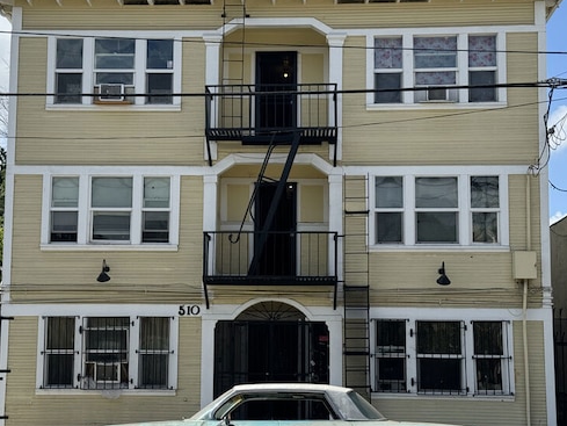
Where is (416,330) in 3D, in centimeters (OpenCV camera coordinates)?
(266, 234, 1894)

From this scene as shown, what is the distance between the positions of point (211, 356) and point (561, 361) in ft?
24.0

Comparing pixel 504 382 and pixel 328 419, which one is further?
pixel 504 382

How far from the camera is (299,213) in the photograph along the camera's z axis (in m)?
20.2

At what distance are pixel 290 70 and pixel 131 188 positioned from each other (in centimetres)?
434

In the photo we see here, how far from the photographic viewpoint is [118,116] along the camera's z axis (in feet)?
64.2

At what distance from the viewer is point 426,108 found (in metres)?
19.4

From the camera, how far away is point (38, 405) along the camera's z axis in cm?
1880

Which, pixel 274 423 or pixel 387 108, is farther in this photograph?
pixel 387 108

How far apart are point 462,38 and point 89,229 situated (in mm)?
8602

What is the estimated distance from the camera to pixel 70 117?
19.6 meters

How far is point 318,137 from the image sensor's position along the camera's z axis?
62.6ft

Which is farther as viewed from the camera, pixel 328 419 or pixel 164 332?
pixel 164 332

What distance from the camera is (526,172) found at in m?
19.1

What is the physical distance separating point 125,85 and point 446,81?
6.67 meters

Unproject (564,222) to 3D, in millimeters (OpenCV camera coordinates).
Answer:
(7646, 255, 26059)

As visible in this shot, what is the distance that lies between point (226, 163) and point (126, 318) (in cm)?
376

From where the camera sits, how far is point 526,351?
1865 cm

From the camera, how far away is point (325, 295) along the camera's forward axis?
62.5 ft

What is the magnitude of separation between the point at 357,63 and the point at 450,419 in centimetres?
741

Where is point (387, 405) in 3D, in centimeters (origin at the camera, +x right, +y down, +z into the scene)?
(205, 378, 1860)
